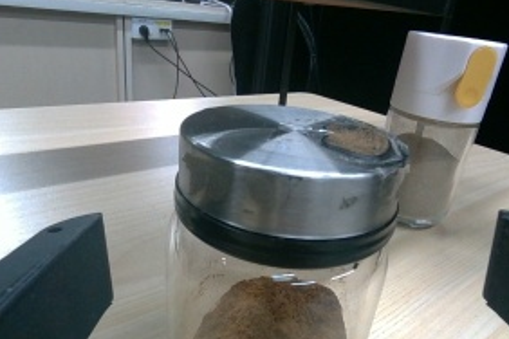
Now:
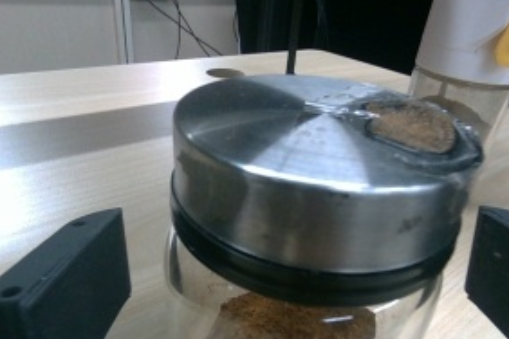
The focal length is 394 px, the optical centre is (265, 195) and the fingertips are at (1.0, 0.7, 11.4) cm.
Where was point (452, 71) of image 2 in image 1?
[421, 110]
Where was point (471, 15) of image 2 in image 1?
[434, 63]
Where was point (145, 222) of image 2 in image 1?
[143, 241]
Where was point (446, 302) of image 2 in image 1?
[416, 315]
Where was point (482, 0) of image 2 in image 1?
[442, 52]
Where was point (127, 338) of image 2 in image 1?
out of view
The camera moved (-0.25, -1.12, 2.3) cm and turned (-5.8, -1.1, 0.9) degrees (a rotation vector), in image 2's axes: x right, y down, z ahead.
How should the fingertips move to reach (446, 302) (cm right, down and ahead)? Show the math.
Match in image 1: (416, 315)
Lens distortion: small
Corrected for the turn = (416, 315) rotated by (5.8, 1.1, -0.9) degrees = (422, 271)
Shift in y = 271 - 302 = -31 px
Pixels from centre = 271 - 195 = 76 px
Depth = (focal length · move down - pixels from centre · move ahead) / shift = (394 · (-1.12) - 76 · 2.3) / (-31) = (-441.28 - 174.8) / (-31) = -616.08 / (-31) = 19.9 cm
Right of the camera = (x - centre x) · depth / focal length = (446 - 265) · 19.9 / 394 = 9.1 cm
Down from the camera = (y - centre y) · depth / focal length = (302 - 195) · 19.9 / 394 = 5.4 cm
Offset = (right, down, depth) - fingertips = (9.1, 5.4, 19.9) - (1.0, 0.7, 11.4) = (8.1, 4.7, 8.5) cm
Would closing now pinch that exact spot? no
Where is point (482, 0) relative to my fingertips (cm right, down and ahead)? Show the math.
Match in image 1: (442, 52)
Lens distortion: small, but the point shifts too little to triangulate reliably
Depth ≈ 20.9 cm
Right of the camera ≈ 11.7 cm
Down from the camera ≈ -10.5 cm
Offset = (right, down, depth) - fingertips = (11.7, -10.5, 20.9) - (1.0, 0.7, 11.4) = (10.7, -11.2, 9.5) cm
Would closing now pinch that exact spot? no
